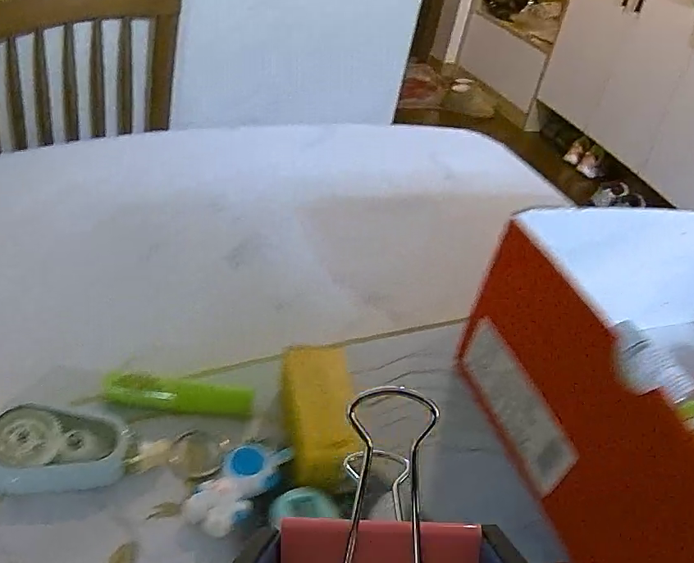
Out of the wooden chair @ <57, 70> and the green highlighter @ <180, 394>, which is closer in?
Answer: The green highlighter.
What's the depth to the blue-white keychain toy @ <238, 484> (mm)?
Answer: 263 mm.
Please determine how far apart the round pale table @ <98, 242> and the green highlighter @ <180, 394> are. (Unit: mm)
Answer: 164 mm.
Measured from the camera, is the round pale table @ <98, 242> farther than the yellow box @ <316, 410>? True or false?
Answer: True.
Check whether the surface at <421, 185> lies at a greater depth than the correction tape @ <53, 447>. True or false?
Answer: True.
camera to the surface at <660, 2> distance pls
(Unit: mm)
Answer: 1894 mm.
What distance separates the surface at <164, 465> from the camera (mm)?
Answer: 284 mm.
I need to know: is the surface at <606, 8> nearer the camera than the surface at <457, 260> is? True or false?
Answer: False.
